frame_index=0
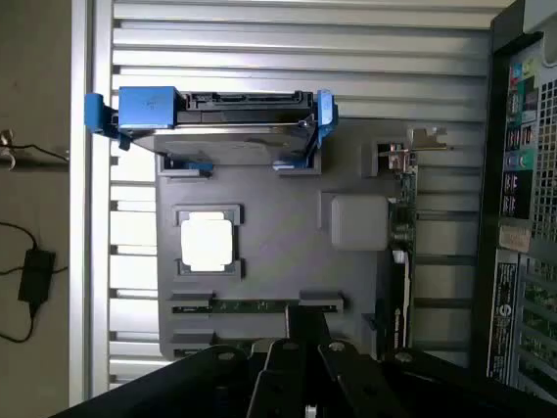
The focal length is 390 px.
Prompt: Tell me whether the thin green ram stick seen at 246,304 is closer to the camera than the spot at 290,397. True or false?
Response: False

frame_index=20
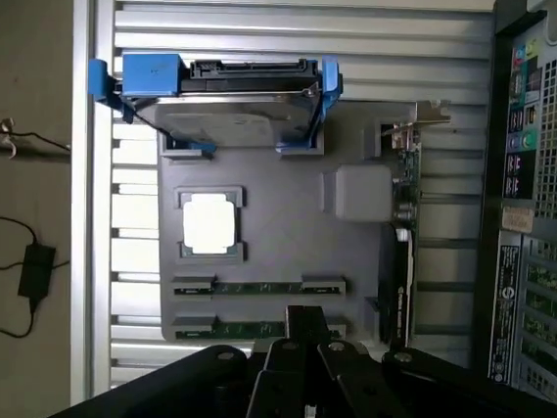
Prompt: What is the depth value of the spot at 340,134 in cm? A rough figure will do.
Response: 33

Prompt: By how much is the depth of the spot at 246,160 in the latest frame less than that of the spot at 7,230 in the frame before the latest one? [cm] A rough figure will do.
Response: 89

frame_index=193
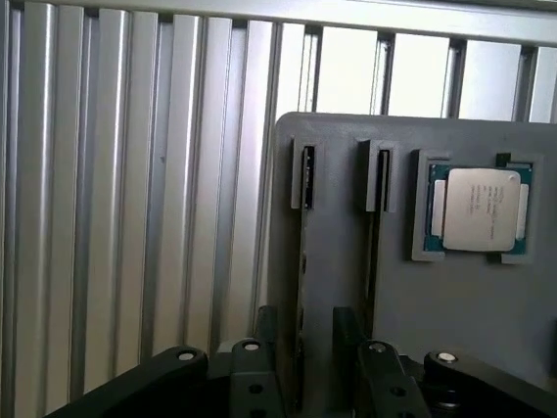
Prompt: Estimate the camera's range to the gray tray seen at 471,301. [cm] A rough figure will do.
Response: 21

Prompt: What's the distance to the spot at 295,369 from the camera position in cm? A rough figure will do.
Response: 20

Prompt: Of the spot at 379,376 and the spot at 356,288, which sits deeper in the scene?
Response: spot at 356,288

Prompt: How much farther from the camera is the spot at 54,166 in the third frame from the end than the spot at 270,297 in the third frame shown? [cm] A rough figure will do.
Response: 41

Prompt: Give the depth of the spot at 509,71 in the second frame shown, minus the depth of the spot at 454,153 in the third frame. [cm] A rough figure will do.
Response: 11

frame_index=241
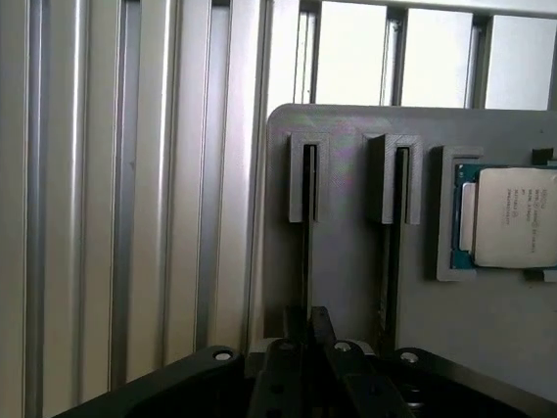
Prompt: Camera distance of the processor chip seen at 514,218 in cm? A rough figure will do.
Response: 16

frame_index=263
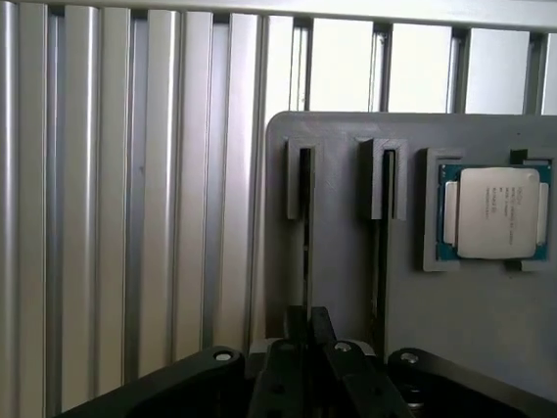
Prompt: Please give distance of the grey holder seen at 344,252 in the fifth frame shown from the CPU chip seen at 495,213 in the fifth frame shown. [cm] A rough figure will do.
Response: 7

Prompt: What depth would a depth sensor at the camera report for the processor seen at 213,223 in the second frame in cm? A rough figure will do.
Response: 32

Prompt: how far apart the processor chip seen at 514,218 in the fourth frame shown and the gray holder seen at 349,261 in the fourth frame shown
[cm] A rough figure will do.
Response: 7

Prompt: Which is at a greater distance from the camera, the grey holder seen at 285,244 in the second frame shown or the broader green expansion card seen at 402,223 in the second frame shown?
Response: grey holder

